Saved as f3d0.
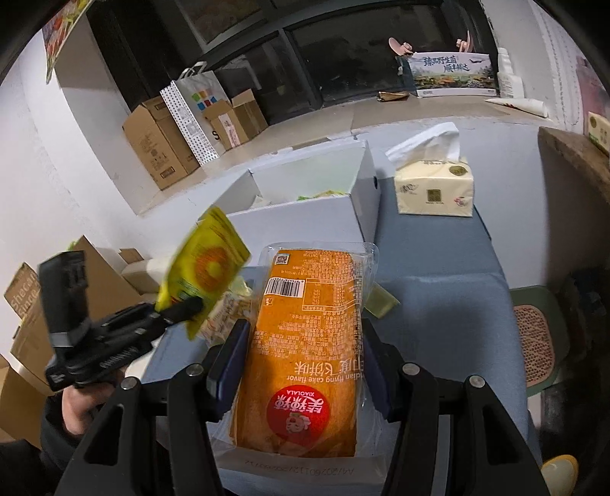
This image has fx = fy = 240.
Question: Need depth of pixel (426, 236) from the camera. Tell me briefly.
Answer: Looks like 32.4 cm.

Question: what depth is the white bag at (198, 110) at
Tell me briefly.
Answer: Approximately 72.2 cm.

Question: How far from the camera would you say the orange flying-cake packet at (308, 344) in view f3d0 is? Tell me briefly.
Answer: The depth is 10.4 cm.

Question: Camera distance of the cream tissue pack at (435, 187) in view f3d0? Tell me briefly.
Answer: Looks like 30.5 cm.

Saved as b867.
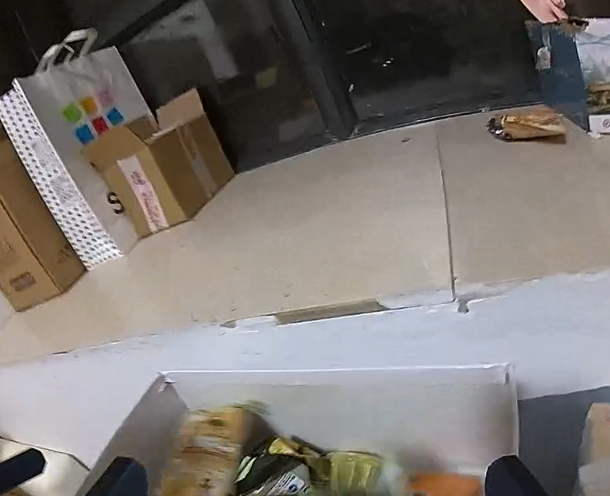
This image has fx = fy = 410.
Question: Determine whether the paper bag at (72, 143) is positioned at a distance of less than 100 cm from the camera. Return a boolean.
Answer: True

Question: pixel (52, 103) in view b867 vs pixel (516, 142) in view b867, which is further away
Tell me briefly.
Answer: Pixel (52, 103) in view b867 is further away.

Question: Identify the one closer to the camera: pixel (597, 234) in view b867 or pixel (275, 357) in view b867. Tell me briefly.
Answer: Pixel (597, 234) in view b867, I think.

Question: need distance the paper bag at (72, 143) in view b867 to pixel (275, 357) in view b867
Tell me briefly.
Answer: Around 57.7 cm.

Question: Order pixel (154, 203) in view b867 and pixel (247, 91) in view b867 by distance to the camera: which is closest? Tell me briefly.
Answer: It's pixel (154, 203) in view b867.

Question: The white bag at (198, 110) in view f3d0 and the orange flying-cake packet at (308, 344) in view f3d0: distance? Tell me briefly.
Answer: It's about 98.5 cm.

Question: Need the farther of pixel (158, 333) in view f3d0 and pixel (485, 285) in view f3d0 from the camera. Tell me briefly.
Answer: pixel (485, 285) in view f3d0

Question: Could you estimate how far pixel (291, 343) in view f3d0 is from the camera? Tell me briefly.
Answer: Somewhere near 10.5 cm.

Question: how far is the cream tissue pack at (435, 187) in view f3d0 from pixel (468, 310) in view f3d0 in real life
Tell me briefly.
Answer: Just about 19.2 cm.

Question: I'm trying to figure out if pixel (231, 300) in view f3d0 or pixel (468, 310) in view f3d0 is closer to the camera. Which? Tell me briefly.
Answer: Should be pixel (468, 310) in view f3d0.

